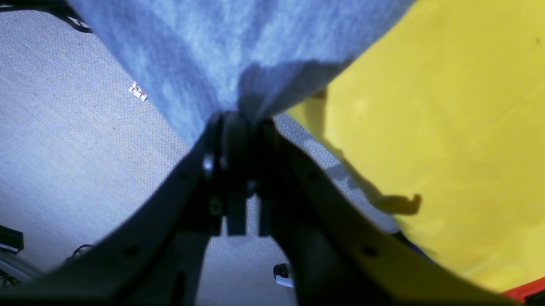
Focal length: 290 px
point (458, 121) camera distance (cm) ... 18.5
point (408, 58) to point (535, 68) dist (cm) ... 6.7
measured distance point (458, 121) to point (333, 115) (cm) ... 7.3
